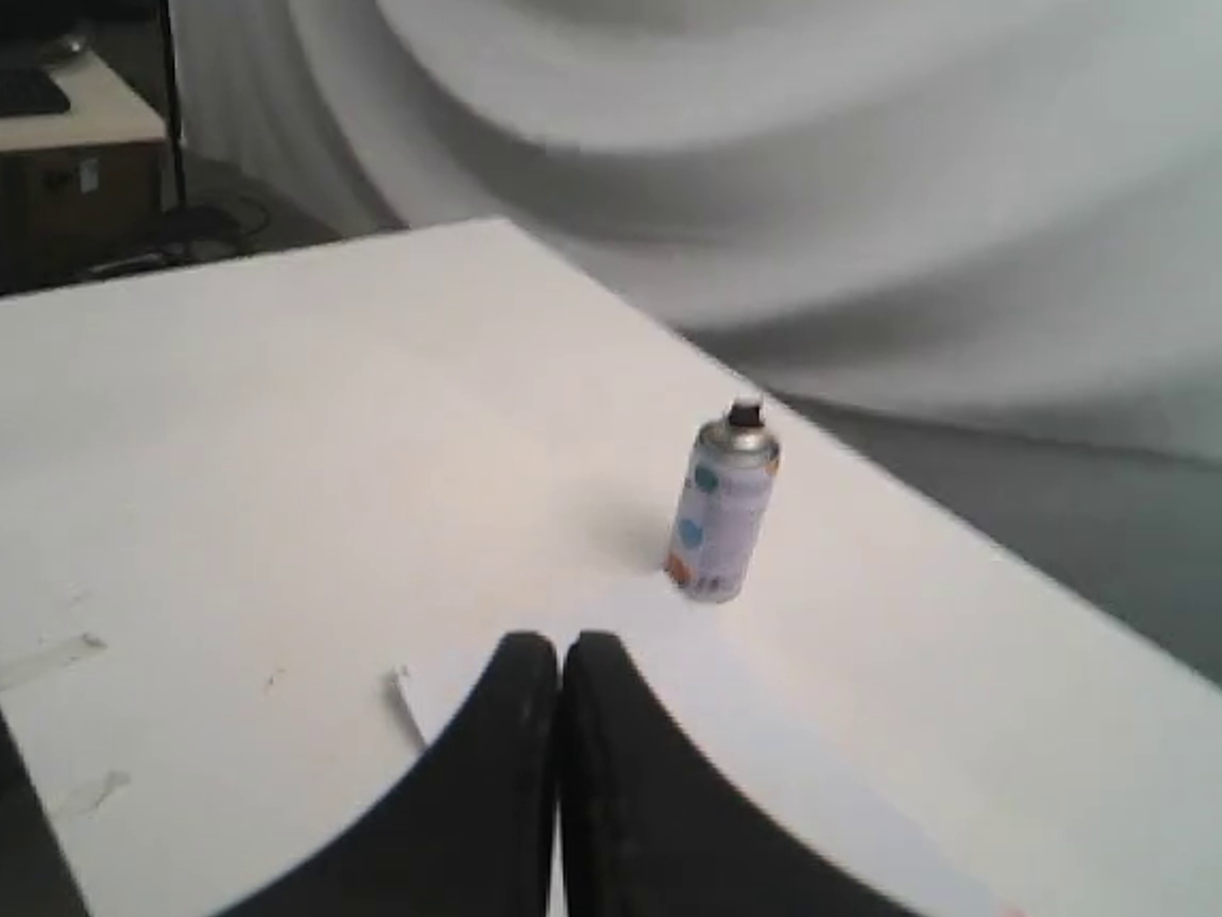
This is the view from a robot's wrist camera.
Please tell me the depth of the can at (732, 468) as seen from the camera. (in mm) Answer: Approximately 708 millimeters.
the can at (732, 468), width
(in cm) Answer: Approximately 5.7 centimeters.
